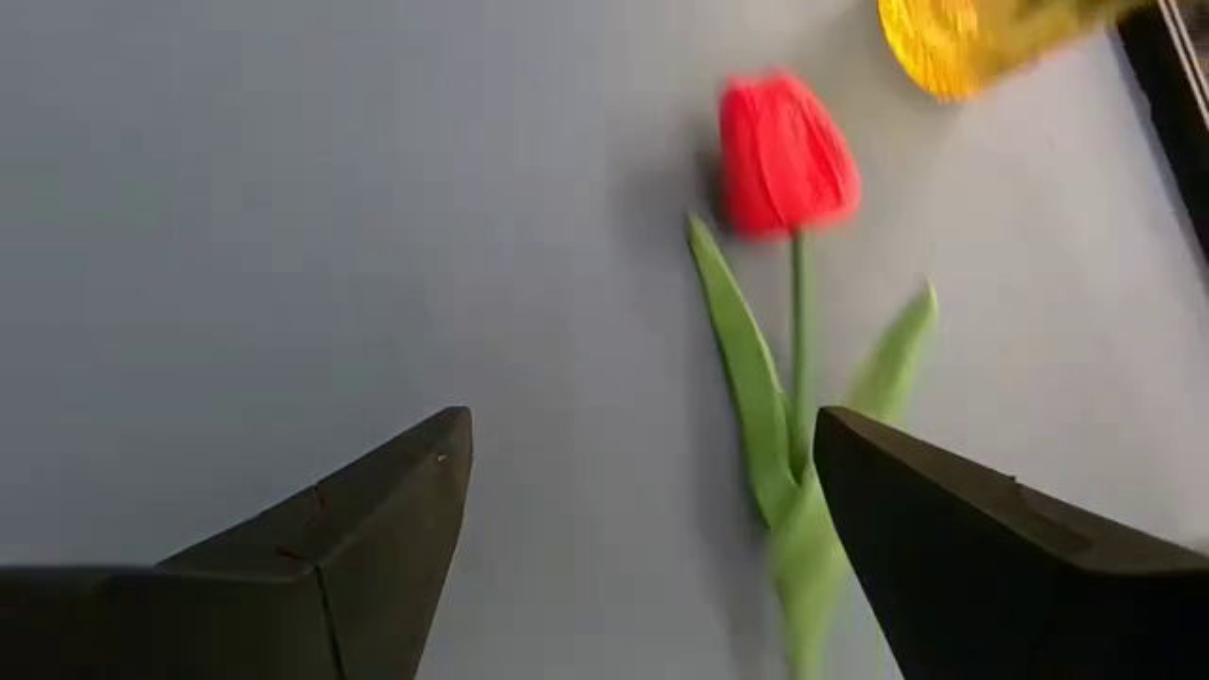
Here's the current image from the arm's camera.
Suppose the image were accidentally flipped left-to-right. On which side of centre would the yellow vase then be, right or left?
Left
Pushing the yellow vase leftward: does that bring it nearer the image centre?
Yes
